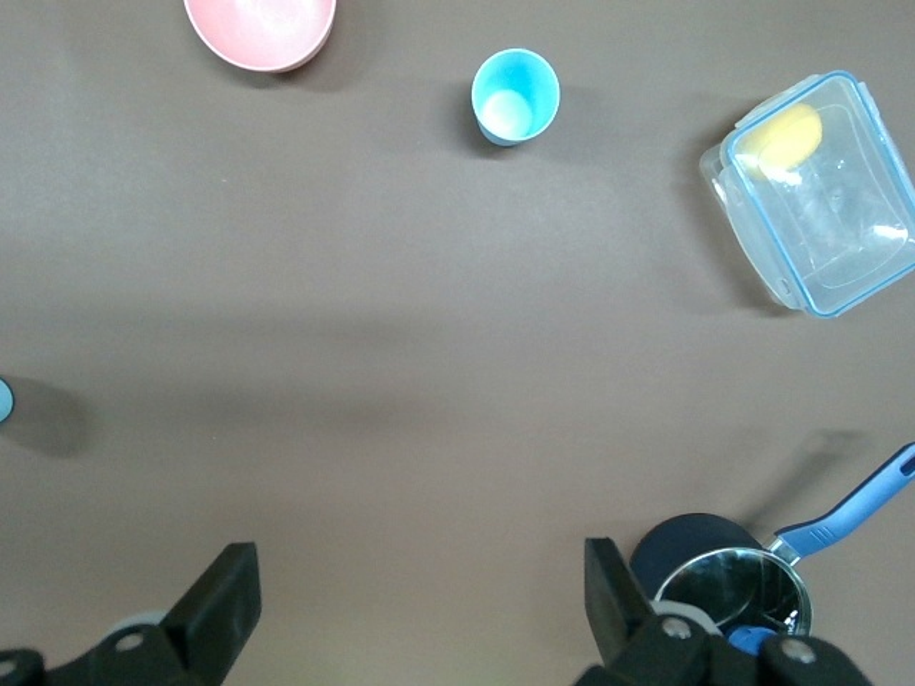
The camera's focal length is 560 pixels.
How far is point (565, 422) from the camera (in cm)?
61.7
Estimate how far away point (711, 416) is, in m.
0.619
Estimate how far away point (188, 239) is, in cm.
57.7
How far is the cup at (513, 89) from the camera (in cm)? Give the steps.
True size ≈ 8.5 cm
Endpoints: (500, 51), (531, 137)
Apparent size = sqrt((531 - 500)^2 + (137 - 51)^2) = 91 px
Distance from the camera = focal length * true size / apparent size = 560 * 8.5 / 91 = 52.3 cm
